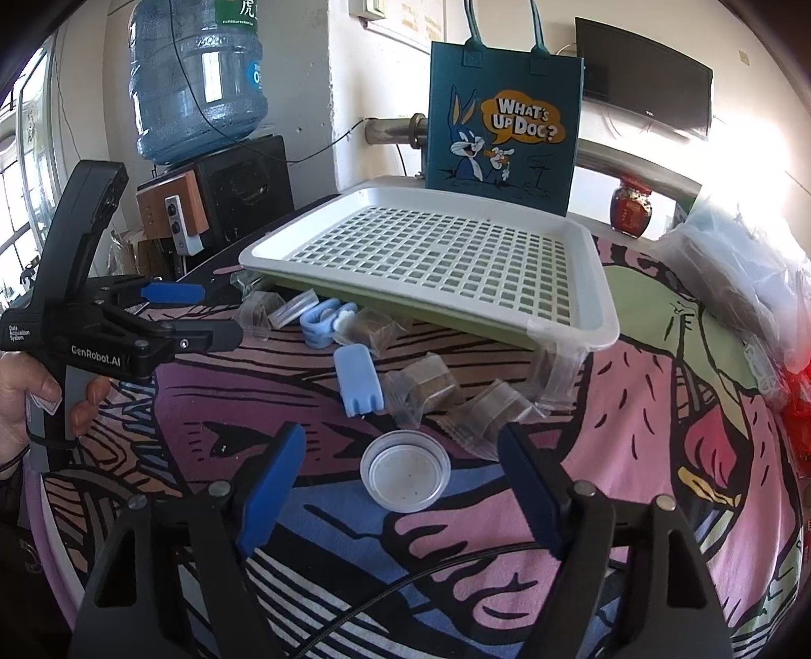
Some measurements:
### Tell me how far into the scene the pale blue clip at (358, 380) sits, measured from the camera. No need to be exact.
Approximately 157 mm.

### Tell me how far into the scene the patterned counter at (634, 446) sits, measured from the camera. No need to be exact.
Approximately 142 mm.

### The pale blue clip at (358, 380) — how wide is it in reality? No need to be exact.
Approximately 20 mm.

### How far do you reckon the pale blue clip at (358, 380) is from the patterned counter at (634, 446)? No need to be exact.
Approximately 170 mm.

